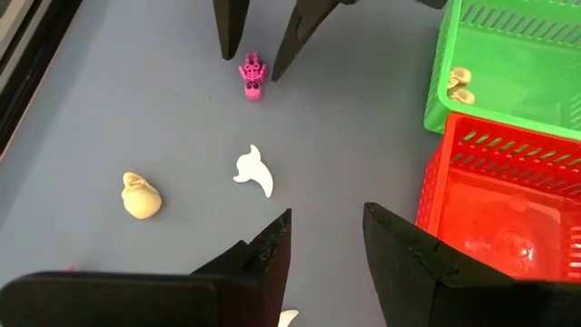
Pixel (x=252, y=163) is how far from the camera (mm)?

Roughly 195mm from the viewpoint.

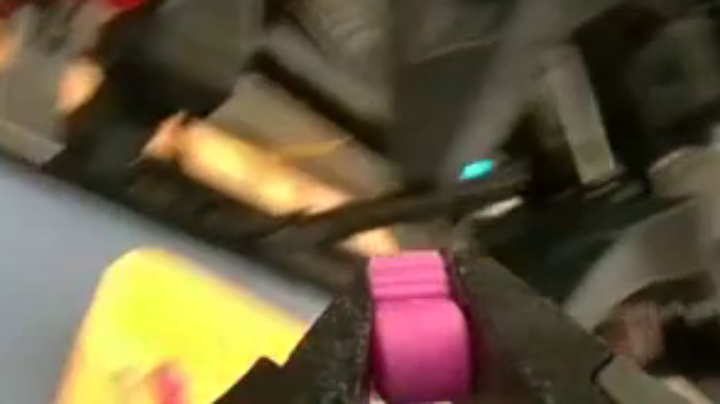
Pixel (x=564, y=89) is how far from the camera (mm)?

Roughly 202mm from the viewpoint.

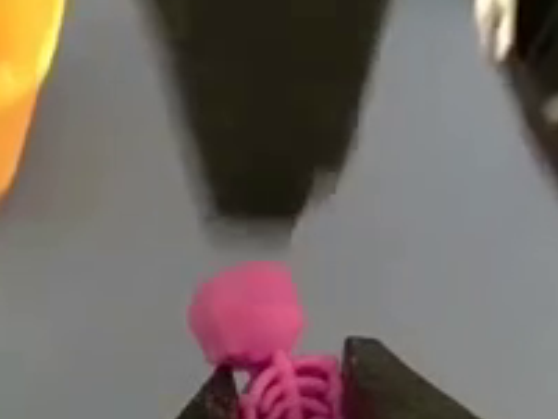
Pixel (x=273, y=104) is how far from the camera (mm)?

Roughly 79mm from the viewpoint.

